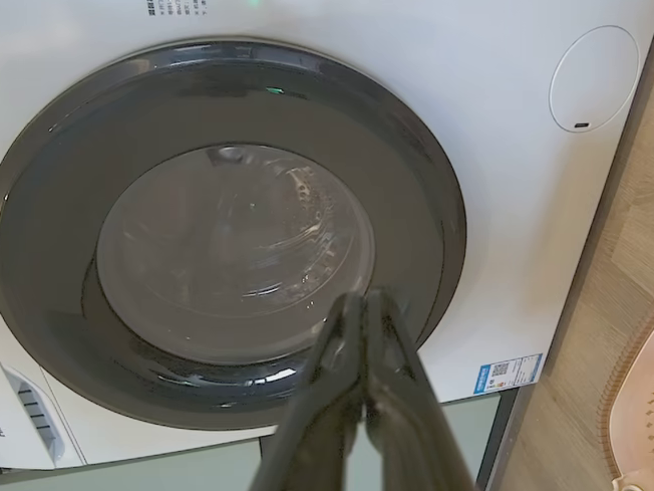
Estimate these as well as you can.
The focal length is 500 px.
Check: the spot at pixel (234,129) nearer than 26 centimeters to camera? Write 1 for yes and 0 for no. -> 0
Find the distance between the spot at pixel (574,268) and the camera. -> I'd estimate 67 centimeters.
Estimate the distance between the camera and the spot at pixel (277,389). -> I'd say 65 centimeters.
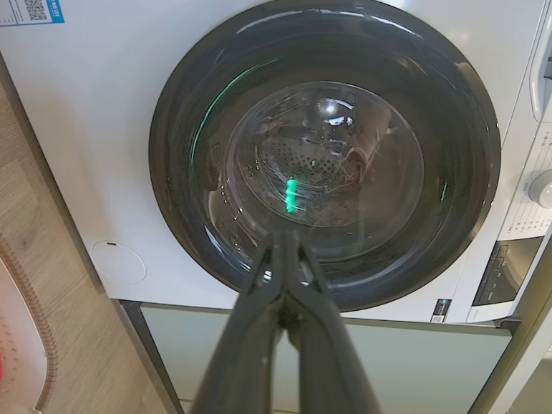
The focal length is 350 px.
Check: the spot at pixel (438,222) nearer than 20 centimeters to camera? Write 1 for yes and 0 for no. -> 0
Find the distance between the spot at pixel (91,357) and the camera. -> I'd estimate 76 centimeters.
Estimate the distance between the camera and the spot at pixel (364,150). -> I'd say 48 centimeters.
